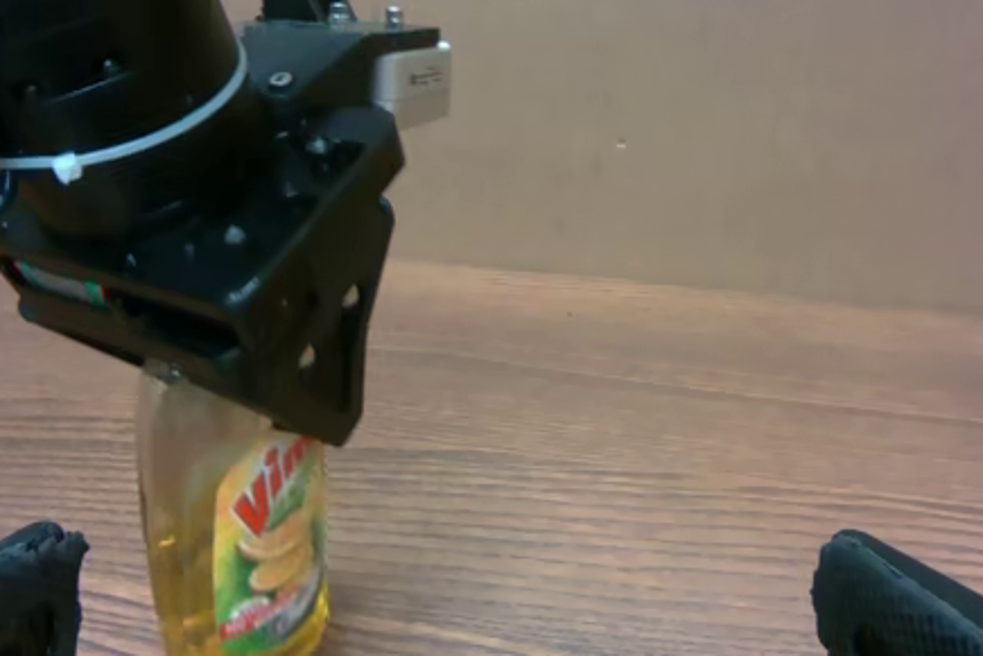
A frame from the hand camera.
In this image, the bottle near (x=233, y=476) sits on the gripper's left.
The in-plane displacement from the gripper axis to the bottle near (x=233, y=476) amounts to 64 mm to the left and 57 mm down.
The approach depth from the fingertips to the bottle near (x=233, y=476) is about 89 mm.
